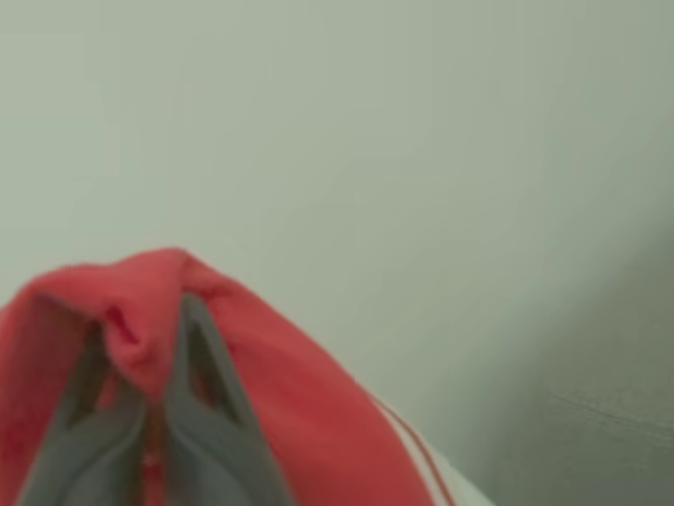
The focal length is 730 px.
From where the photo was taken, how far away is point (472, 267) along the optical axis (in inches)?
26.69

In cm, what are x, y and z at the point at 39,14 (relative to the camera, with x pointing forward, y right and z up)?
(38.8, -17.1, 14.0)

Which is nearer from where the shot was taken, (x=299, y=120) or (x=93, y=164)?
(x=93, y=164)

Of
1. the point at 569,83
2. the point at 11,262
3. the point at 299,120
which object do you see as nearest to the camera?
the point at 11,262

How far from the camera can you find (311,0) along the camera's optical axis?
52.0 cm

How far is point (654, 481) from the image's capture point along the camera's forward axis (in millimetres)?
525

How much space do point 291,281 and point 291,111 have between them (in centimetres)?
12.6

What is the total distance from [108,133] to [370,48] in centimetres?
23.0

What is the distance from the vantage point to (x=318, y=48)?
1.747ft

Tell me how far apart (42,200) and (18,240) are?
0.092ft

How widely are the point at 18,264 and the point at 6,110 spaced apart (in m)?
0.092

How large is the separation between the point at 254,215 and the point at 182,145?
7.8 cm

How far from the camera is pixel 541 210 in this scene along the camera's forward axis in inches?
28.95

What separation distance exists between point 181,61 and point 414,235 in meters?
0.258

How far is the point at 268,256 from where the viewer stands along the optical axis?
52.7cm

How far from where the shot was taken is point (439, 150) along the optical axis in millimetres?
632

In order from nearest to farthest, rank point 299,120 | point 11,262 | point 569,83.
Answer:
1. point 11,262
2. point 299,120
3. point 569,83

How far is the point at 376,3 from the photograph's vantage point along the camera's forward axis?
56.3 cm

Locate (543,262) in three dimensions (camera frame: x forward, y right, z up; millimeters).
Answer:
(746, 189, -9)

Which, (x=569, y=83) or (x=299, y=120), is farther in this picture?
(x=569, y=83)

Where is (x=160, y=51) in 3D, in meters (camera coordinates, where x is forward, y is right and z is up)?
(0.446, -0.112, 0.130)

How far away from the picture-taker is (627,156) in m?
0.818
